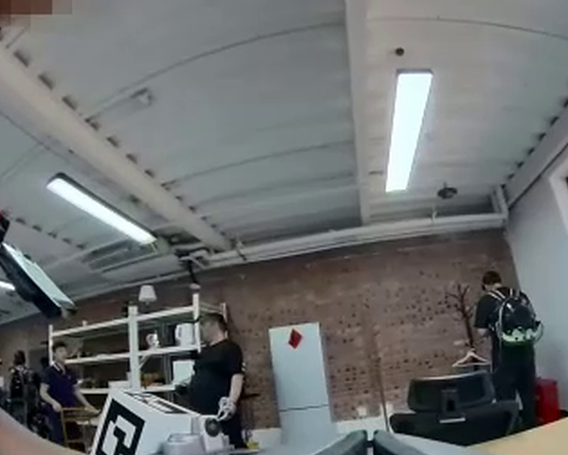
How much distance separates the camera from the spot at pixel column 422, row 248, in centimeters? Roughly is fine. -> 324
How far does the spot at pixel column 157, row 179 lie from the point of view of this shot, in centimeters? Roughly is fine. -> 283
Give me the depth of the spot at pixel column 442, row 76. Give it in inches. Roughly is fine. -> 67
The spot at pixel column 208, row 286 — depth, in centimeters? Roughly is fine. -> 393
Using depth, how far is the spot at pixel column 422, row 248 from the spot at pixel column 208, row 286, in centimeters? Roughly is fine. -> 299
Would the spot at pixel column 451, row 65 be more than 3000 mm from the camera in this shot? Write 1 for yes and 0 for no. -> 0
